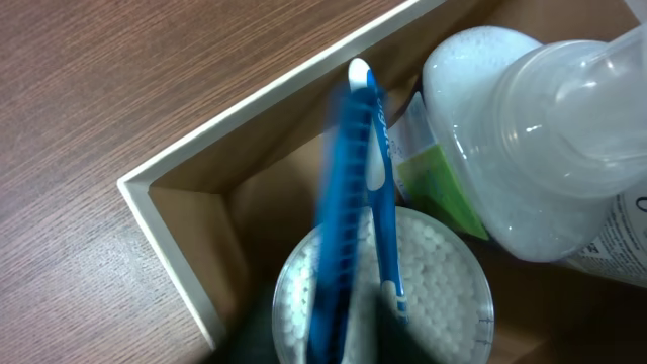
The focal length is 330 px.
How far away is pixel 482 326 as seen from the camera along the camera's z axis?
118mm

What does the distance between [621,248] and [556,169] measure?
0.180ft

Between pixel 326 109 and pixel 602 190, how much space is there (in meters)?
0.113

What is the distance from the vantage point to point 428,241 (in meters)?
0.120

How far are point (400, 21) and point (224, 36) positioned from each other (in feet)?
0.460

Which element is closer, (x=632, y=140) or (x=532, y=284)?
(x=632, y=140)

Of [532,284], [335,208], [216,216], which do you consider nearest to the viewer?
[335,208]

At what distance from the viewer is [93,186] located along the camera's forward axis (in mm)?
208

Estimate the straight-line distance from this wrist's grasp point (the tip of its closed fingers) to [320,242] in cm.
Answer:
1.6

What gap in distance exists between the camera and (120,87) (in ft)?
0.696

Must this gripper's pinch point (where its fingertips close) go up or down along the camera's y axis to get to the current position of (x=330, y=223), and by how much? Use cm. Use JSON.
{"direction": "up", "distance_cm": 2.1}

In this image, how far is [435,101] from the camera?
10.8 cm

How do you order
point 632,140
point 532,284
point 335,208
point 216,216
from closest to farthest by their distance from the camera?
point 632,140 → point 335,208 → point 216,216 → point 532,284

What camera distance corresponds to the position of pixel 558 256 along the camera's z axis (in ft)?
0.355

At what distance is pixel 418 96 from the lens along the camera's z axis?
122 millimetres

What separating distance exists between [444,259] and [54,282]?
0.232m

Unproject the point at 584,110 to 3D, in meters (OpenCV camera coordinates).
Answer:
(0.056, -0.016, 0.070)

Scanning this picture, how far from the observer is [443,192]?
127 millimetres

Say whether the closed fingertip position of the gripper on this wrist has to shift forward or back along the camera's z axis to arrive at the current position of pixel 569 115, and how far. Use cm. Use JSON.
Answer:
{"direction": "back", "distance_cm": 2.3}

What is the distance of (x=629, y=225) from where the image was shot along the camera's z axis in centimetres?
10.1

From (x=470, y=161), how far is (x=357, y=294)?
5.6 cm

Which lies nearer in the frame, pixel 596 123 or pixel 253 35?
pixel 596 123

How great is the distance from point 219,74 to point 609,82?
0.655ft

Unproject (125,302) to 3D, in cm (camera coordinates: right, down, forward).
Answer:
(-12.4, 7.4, 20.2)

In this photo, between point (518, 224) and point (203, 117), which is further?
point (203, 117)

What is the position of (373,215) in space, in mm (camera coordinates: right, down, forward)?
(16, 11, 112)

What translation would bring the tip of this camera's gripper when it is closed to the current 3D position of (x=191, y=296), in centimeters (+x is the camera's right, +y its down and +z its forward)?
(-4.3, 0.3, 1.1)
